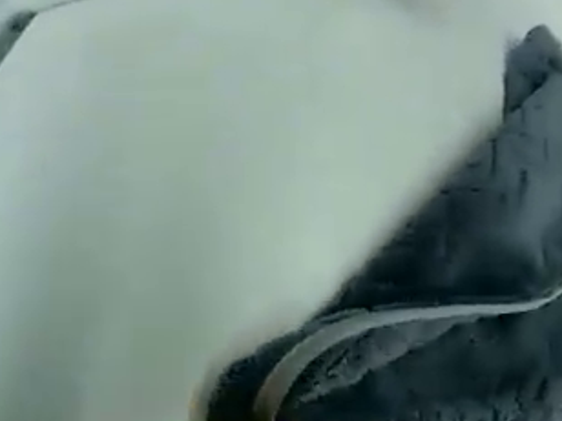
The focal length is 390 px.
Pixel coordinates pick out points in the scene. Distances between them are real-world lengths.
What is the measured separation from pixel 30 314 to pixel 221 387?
80 mm

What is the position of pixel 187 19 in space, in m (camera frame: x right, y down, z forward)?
(-0.050, -0.116, 0.205)

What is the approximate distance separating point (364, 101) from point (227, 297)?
12.2cm

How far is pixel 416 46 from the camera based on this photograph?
0.736 ft

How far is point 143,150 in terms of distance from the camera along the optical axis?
0.161 meters

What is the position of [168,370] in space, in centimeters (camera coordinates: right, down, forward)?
(-3.8, 5.6, 12.3)

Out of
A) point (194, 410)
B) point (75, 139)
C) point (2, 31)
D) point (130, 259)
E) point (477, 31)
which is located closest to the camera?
point (194, 410)

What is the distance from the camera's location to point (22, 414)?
0.105 meters

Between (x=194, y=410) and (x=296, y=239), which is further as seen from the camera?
(x=296, y=239)

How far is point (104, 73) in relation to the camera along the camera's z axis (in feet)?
0.589

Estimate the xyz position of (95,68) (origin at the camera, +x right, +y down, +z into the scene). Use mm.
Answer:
(-95, -80, 181)

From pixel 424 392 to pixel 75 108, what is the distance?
19.9cm

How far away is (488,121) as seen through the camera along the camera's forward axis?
20.6 centimetres

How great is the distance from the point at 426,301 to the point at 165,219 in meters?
0.106

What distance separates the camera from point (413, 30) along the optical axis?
233 millimetres

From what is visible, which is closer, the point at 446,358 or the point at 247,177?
the point at 446,358

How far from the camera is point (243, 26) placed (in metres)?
0.207

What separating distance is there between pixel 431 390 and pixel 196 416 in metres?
0.087

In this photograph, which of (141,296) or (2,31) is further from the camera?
(2,31)

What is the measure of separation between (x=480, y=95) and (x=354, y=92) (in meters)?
0.093

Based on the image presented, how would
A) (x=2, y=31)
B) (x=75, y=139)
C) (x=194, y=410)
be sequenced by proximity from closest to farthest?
1. (x=194, y=410)
2. (x=75, y=139)
3. (x=2, y=31)

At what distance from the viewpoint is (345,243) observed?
15.5 cm

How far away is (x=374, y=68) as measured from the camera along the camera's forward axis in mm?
206
